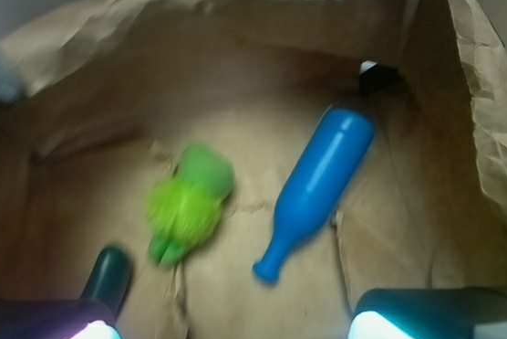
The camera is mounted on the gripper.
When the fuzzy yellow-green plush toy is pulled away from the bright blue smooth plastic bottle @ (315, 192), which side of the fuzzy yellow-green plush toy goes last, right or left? right
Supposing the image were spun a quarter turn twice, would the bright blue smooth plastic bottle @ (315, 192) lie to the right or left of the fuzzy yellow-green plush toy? left
